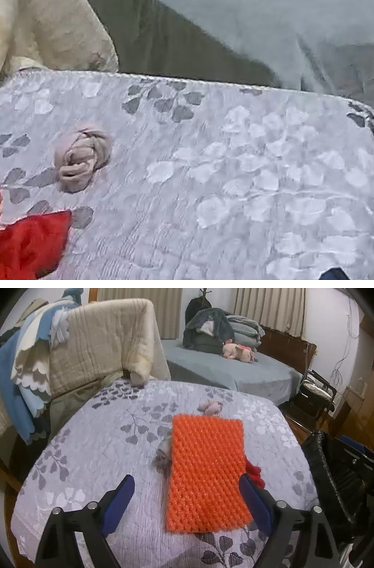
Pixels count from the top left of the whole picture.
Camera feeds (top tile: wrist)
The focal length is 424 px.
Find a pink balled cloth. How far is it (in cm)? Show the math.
Location: (84, 153)
Edges: (57, 182), (105, 133)
Apparent span = sqrt((105 - 57)**2 + (182 - 133)**2) = 69 px
Actual span ~ 5.6 cm
Depth = focal length * actual span / apparent span = 424 * 5.6 / 69 = 34.4 cm
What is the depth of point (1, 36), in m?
0.485
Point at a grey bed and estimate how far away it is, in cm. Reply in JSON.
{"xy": [353, 19], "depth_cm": 67.2}
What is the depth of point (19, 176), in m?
0.363
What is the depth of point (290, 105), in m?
0.389
